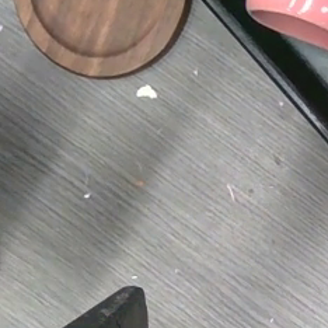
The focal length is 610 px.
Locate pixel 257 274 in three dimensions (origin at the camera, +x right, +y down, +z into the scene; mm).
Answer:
(48, 57, 308)

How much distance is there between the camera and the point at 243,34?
275 millimetres

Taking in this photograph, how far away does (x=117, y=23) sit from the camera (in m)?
0.32

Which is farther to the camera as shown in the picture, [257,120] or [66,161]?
[66,161]

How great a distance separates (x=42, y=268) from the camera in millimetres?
345

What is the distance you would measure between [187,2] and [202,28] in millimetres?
14

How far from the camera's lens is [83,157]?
13.05 inches

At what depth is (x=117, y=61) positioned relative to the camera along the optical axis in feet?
1.03

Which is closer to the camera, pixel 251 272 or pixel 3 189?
pixel 251 272

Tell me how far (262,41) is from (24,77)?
0.424ft

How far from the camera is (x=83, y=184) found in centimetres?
33.3

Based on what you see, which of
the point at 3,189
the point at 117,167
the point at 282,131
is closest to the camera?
the point at 282,131

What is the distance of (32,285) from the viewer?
34.8 centimetres

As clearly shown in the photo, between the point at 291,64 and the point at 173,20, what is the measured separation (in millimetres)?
62

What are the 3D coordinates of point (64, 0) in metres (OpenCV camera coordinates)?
(-0.047, -0.079, 0.322)

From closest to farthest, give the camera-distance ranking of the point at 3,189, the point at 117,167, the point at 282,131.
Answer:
the point at 282,131 < the point at 117,167 < the point at 3,189

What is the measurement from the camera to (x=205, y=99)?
1.013ft

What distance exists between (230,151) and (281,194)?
0.108 feet

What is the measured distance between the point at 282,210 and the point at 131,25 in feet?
0.39

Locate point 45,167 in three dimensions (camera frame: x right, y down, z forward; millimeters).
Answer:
(-60, 3, 338)

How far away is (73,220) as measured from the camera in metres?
0.34

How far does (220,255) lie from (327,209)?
0.06m

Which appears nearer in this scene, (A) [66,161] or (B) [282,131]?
(B) [282,131]
